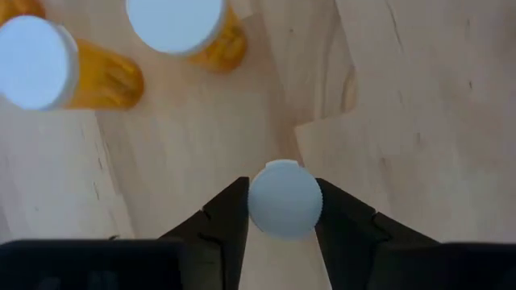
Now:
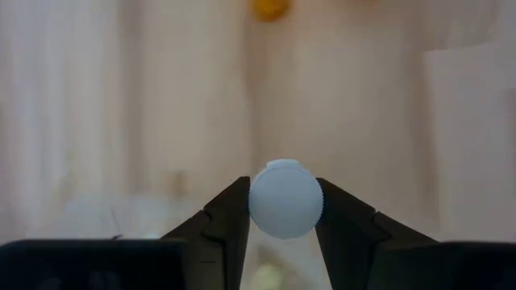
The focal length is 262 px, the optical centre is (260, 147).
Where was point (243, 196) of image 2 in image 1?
on the gripper
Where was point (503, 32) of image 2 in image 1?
[359, 94]
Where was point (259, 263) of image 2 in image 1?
out of view
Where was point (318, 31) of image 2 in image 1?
[175, 112]
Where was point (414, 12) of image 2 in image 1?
[270, 80]
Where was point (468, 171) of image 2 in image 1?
hidden
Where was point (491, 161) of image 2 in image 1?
hidden
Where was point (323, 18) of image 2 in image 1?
[177, 96]
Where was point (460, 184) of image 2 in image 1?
hidden
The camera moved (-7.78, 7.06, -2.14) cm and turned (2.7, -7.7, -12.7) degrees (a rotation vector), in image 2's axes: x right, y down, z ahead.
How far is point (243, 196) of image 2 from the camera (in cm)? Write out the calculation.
Same point in image 1: it moves with the camera, so can't triangulate
Depth by eye ≈ 8.8 cm
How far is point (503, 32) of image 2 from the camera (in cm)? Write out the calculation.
Same point in image 1: (359, 94)
Lens distortion: small
Without the rotation = (359, 94) rotated by (-2.7, 7.7, 12.7) degrees = (409, 132)
Parallax in y = 132 − 32 = 100 px
Pixels from centre = 132 − 147 = -15 px
Depth = (focal length × move down − pixels from centre × move ahead) / parallax = (262 × 7.06 − (-15) × (-2.14)) / 100 = (1849.72 − 32.1) / 100 = 1817.62 / 100 = 18.2 cm
